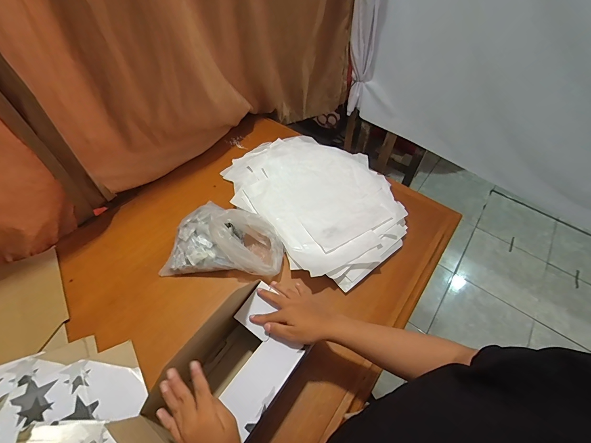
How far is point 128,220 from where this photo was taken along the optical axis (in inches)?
30.12

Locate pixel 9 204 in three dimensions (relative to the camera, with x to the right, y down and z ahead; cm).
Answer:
(-56.7, -3.3, 57.2)

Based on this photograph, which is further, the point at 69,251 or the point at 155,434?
the point at 69,251

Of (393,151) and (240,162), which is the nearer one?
(240,162)

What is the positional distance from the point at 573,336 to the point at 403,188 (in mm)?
1397

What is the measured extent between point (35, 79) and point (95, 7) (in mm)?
167

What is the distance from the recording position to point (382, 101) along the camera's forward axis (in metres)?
1.119

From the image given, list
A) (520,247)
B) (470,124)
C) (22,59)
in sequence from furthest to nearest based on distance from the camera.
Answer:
(520,247) → (470,124) → (22,59)

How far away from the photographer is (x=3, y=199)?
557mm

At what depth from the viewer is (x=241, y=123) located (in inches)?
40.41

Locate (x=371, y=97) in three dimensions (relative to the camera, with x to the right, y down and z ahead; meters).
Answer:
(0.289, -0.472, 1.099)

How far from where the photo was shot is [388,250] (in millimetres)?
717

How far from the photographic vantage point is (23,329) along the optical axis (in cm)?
58.2

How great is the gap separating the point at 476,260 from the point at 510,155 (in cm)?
82.4

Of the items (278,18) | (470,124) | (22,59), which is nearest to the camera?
(22,59)

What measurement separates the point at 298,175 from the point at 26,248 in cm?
68.2

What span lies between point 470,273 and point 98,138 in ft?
5.796

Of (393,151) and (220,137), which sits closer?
(220,137)

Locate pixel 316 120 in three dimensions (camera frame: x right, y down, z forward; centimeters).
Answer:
(15.1, -72.2, 205.5)

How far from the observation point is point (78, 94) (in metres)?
0.596

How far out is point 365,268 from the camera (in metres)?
0.677

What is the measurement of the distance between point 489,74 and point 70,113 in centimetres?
108.4

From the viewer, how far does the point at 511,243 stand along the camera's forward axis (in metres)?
1.719
